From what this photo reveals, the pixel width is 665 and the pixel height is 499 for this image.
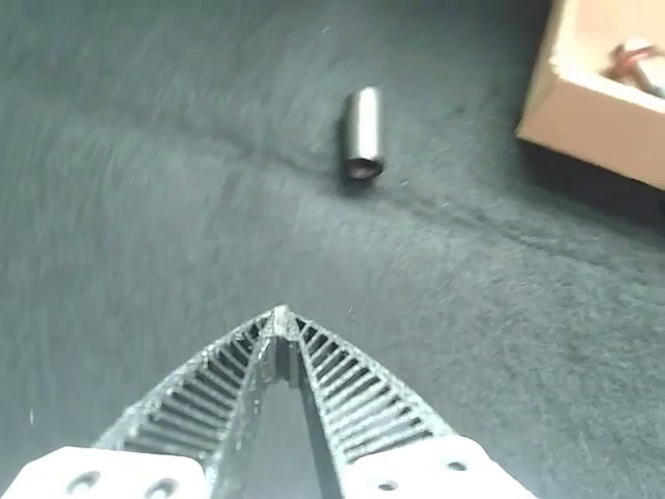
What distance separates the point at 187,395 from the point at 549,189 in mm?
162

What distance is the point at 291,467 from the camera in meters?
0.147

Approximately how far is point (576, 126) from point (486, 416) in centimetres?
11.7

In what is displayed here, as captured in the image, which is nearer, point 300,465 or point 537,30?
point 300,465

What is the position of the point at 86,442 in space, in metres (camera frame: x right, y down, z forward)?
(-0.076, 0.060, 0.146)

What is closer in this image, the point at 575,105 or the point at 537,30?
the point at 575,105

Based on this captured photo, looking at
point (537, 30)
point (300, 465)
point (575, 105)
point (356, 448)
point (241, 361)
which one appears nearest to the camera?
point (356, 448)

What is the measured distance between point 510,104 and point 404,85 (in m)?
0.047

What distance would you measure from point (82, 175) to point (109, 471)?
0.458 ft

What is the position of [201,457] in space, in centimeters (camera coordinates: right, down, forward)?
(-2.2, 3.4, 7.8)

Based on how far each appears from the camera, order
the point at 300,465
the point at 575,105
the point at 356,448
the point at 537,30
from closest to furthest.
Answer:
the point at 356,448, the point at 300,465, the point at 575,105, the point at 537,30

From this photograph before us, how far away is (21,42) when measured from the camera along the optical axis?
201 millimetres

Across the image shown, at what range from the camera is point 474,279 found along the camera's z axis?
0.175 metres

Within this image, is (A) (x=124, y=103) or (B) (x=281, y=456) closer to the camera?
(B) (x=281, y=456)

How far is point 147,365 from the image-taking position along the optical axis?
15.6 cm

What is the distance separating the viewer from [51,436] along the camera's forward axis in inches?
5.77

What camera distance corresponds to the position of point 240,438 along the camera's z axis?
0.297 feet

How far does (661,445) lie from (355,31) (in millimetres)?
202

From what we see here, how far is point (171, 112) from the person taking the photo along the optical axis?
0.192 m

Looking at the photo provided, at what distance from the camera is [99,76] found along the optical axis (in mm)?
196

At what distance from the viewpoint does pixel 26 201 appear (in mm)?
175

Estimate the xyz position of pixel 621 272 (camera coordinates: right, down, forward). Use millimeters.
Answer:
(111, 9, 180)

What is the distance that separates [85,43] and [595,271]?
0.229m
